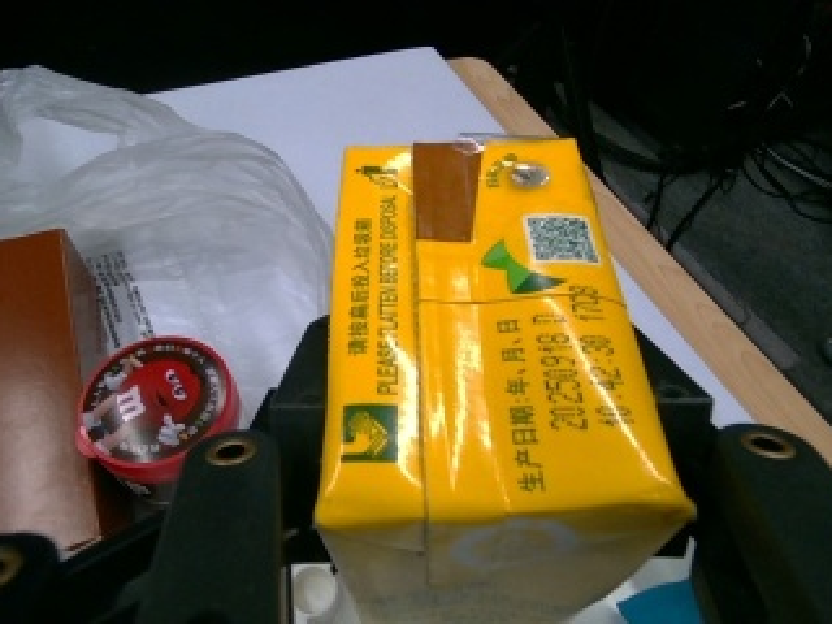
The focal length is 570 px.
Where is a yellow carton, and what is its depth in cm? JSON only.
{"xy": [505, 500], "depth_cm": 6.3}
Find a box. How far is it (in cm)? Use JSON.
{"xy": [37, 490], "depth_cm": 23.5}
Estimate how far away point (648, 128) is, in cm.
160.0
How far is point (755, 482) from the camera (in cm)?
6.3
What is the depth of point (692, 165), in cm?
156.2
